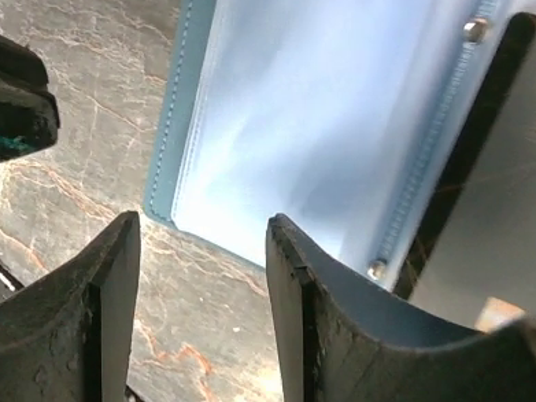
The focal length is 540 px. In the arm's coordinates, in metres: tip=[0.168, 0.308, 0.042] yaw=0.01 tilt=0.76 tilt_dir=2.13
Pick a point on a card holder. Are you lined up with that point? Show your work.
Card holder: pixel (335, 50)
Spot straight below the gripper: (236, 199)
Offset right in the image ≈ 0.029 m
Offset up in the image ≈ 0.047 m
Image right, in the arm's axes = (cos(yaw), sin(yaw)) = (cos(0.01), sin(0.01)) = (1.000, 0.010)
Image up, in the arm's axes = (-sin(yaw), cos(yaw)) = (-0.010, 1.000)
Move = offset right * image right + offset up * image up = 0.029 * (1.000, 0.010) + 0.047 * (-0.010, 1.000) = (0.029, 0.047) m
Goal = tip + move = (0.168, 0.308) + (0.029, 0.047) = (0.197, 0.355) m
Distance to move = sqrt(0.029^2 + 0.047^2) = 0.055 m
Lined up (within 0.02 m)? 0.055 >= 0.02, so no
